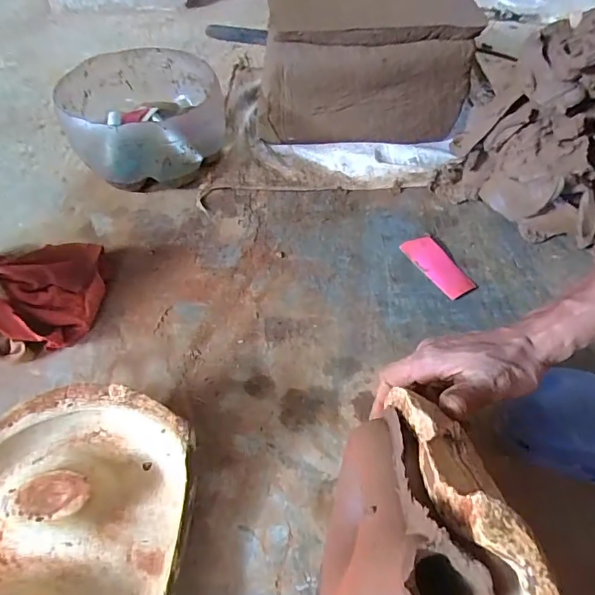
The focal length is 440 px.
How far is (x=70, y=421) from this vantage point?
0.415m

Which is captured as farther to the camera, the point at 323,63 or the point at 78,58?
the point at 78,58

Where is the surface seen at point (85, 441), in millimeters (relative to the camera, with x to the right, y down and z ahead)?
(-201, 137, 415)

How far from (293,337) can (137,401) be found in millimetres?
198

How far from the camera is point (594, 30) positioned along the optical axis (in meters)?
0.464

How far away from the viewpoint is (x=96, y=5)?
112.3cm

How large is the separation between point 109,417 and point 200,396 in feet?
0.331

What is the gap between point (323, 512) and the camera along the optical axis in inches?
16.38

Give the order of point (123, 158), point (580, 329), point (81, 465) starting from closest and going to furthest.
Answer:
point (580, 329) → point (81, 465) → point (123, 158)

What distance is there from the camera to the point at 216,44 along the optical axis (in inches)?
39.48

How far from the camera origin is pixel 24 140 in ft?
2.537

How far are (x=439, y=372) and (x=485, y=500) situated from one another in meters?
0.185

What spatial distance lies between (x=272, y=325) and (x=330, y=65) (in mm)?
392

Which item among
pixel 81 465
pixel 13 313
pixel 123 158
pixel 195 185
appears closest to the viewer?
pixel 81 465

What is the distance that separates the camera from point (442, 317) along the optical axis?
548 mm

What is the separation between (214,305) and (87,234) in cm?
23.7

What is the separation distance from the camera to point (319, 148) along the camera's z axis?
72.5 centimetres

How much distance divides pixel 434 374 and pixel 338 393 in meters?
0.152

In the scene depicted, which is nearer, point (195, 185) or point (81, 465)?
point (81, 465)

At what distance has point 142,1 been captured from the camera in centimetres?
111.1

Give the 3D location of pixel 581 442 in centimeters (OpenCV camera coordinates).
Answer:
(26.8, 13.7, 41.1)

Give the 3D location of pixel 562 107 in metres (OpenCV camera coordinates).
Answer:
(0.325, -0.233, 0.532)

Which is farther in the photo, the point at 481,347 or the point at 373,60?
the point at 373,60
